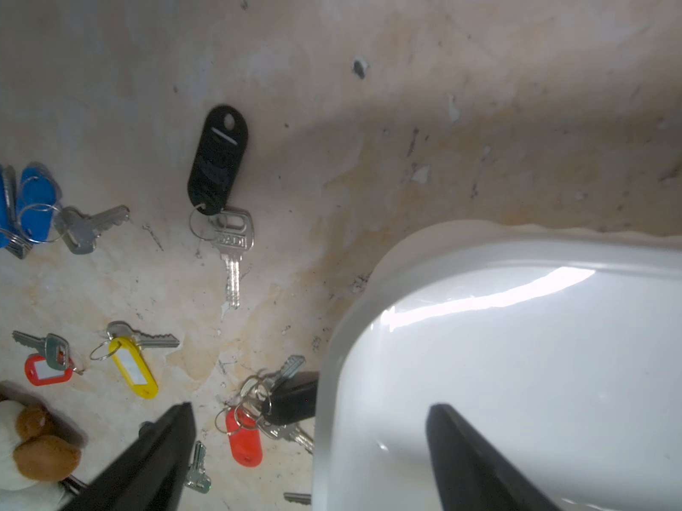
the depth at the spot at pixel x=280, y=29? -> 11.3 cm.
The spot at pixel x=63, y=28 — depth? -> 12.4 cm.
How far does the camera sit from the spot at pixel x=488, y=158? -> 11.7 cm.
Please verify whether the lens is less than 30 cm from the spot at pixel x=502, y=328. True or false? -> True.
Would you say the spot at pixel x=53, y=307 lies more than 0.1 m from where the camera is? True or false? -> True.
